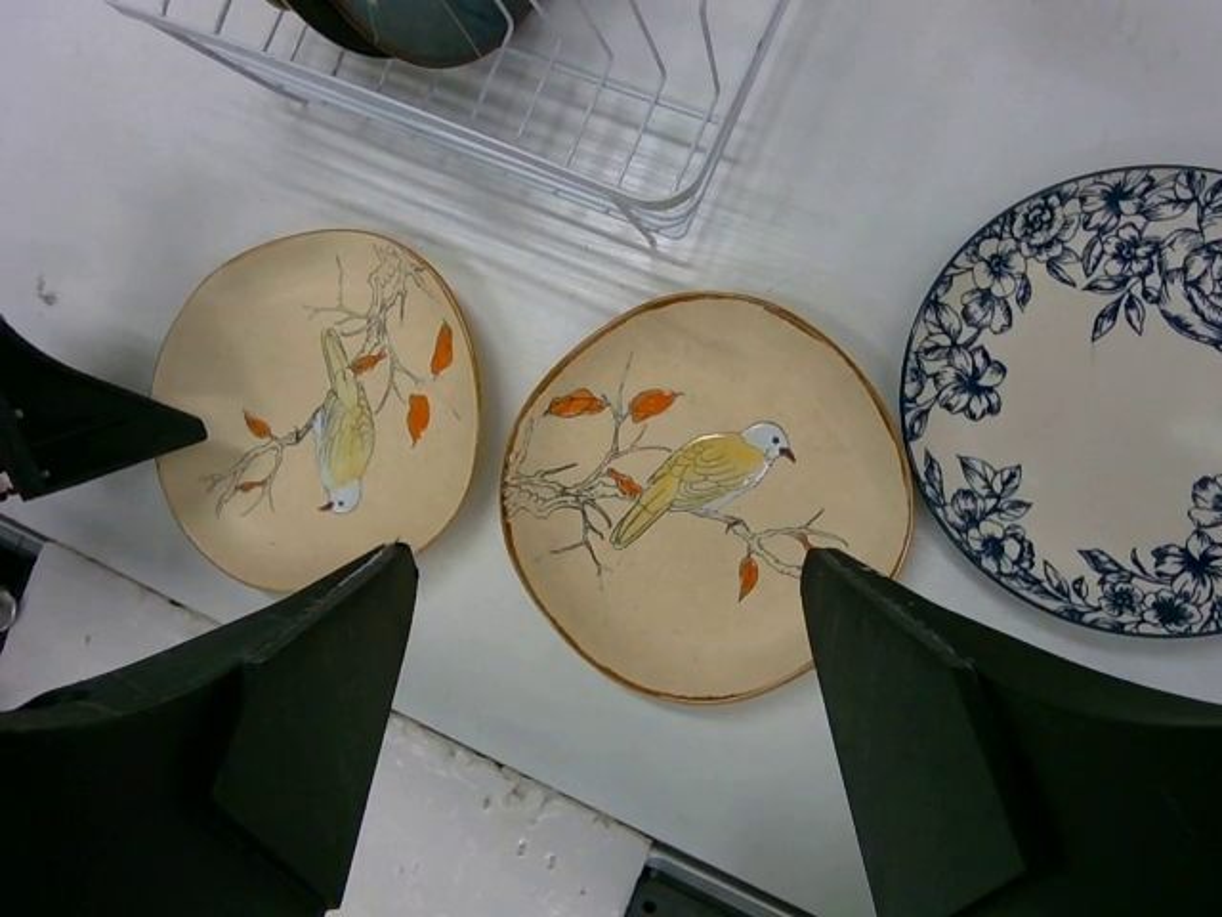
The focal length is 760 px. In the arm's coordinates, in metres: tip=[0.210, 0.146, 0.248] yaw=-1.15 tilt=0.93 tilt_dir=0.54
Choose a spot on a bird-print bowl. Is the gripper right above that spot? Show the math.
Bird-print bowl: pixel (707, 440)
Spot straight below the gripper: (683, 525)
Error right in the image ≈ 0.013 m
Error up in the image ≈ 0.044 m
Image right, in the arm's axes = (cos(yaw), sin(yaw)) = (cos(-1.15), sin(-1.15)) = (0.408, -0.913)
Image up, in the arm's axes = (-sin(yaw), cos(yaw)) = (0.913, 0.408)
Move = error right * image right + error up * image up = 0.013 * (0.408, -0.913) + 0.044 * (0.913, 0.408) = (0.045, 0.006) m
Target = tip + move = (0.210, 0.146) + (0.045, 0.006) = (0.255, 0.152) m
Distance to move = sqrt(0.045^2 + 0.006^2) = 0.045 m
Lined up (within 0.02 m)? 0.045 >= 0.02, so no
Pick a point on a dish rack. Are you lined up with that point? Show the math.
Dish rack: pixel (604, 104)
Spot straight below the gripper: (683, 525)
Error right in the image ≈ -0.041 m
Error up in the image ≈ 0.231 m
Image right, in the arm's axes = (cos(yaw), sin(yaw)) = (cos(-1.15), sin(-1.15)) = (0.408, -0.913)
Image up, in the arm's axes = (-sin(yaw), cos(yaw)) = (0.913, 0.408)
Move = error right * image right + error up * image up = -0.041 * (0.408, -0.913) + 0.231 * (0.913, 0.408) = (0.194, 0.132) m
Target = tip + move = (0.210, 0.146) + (0.194, 0.132) = (0.404, 0.278) m
Distance to move = sqrt(0.194^2 + 0.132^2) = 0.235 m
Lined up (within 0.02 m)? 0.235 >= 0.02, so no
